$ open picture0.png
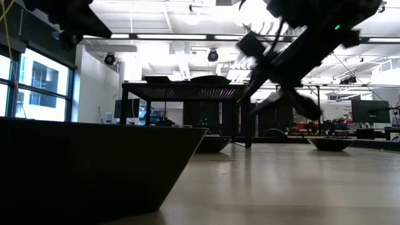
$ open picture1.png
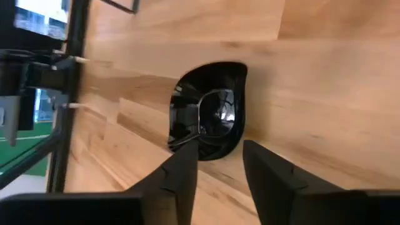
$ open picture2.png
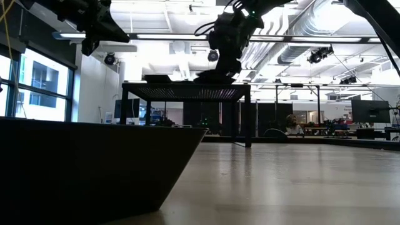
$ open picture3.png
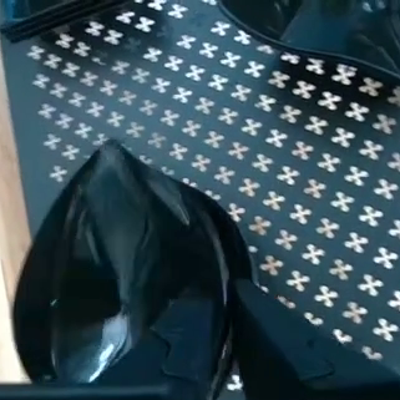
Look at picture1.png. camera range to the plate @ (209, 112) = 18 cm.
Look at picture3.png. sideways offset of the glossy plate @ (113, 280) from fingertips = Left: 3 cm.
